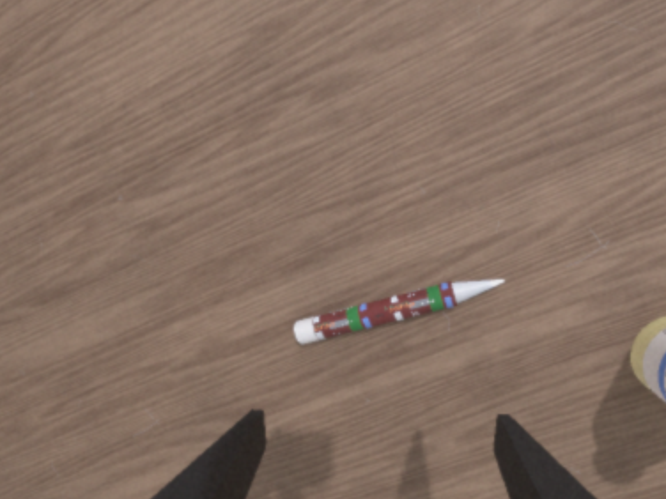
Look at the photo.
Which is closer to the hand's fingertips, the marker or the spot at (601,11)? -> marker
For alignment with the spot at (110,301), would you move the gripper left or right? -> left
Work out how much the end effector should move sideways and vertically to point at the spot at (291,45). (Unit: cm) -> 5.5 to the left; 16.1 up
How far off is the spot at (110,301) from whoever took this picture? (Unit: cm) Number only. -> 28.4
